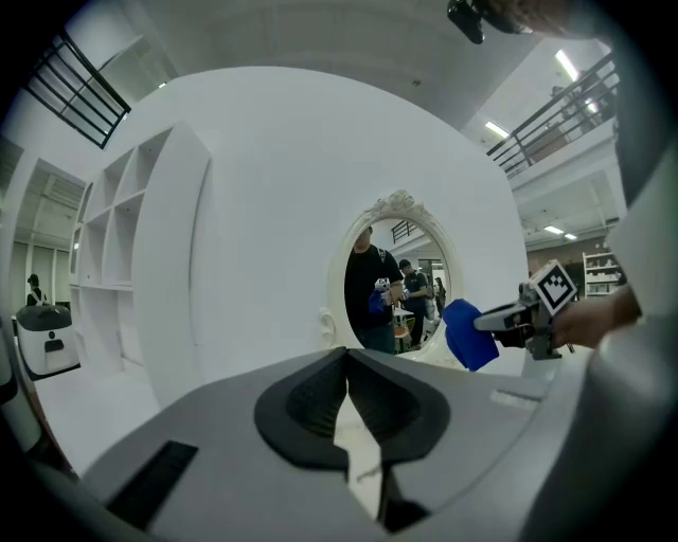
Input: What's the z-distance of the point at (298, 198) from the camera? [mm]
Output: 576 mm
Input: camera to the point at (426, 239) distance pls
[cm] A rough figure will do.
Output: 65 cm
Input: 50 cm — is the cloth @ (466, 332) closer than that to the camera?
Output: yes
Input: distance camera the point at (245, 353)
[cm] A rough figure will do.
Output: 52 cm
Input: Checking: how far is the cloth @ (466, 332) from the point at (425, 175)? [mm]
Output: 698 mm
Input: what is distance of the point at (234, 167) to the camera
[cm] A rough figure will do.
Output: 57 cm
